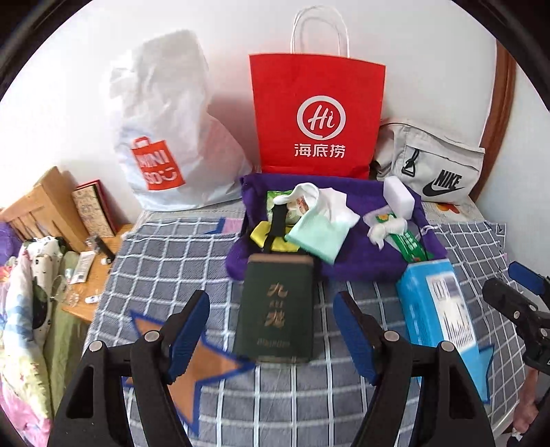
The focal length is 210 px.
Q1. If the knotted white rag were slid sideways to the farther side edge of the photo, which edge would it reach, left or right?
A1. left

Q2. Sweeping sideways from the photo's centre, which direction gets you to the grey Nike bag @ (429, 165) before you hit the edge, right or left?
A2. right

